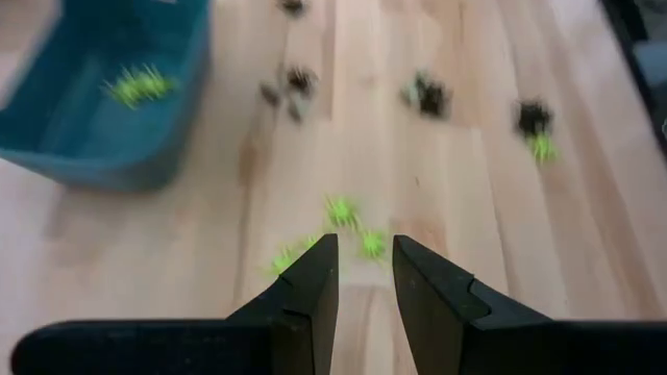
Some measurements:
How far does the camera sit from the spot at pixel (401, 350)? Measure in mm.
211
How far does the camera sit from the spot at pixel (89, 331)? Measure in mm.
34
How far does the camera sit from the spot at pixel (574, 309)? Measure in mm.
240
